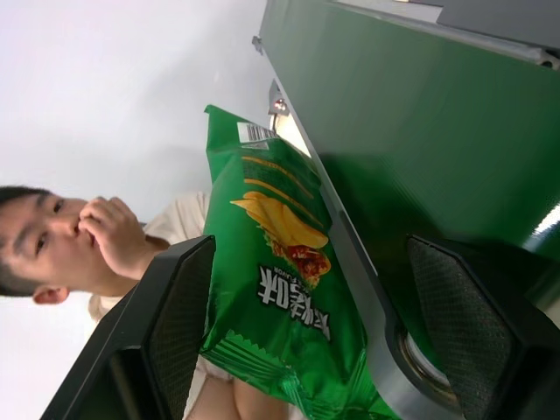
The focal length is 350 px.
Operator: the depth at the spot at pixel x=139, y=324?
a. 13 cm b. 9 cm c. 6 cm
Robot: c
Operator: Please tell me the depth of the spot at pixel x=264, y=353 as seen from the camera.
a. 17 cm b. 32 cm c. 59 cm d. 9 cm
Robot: d
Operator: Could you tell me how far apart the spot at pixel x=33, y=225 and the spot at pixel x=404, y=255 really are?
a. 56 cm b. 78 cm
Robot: a
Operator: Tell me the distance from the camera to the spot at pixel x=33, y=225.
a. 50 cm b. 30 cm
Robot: a
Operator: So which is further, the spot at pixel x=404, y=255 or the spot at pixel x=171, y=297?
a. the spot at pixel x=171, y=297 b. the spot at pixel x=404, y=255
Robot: b
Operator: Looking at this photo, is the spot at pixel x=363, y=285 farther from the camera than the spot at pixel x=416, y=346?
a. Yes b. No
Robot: a
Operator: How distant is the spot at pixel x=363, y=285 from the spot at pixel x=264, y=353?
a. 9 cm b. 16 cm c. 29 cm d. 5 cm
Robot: d
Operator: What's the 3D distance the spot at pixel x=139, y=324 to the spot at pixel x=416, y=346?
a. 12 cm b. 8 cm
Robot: b
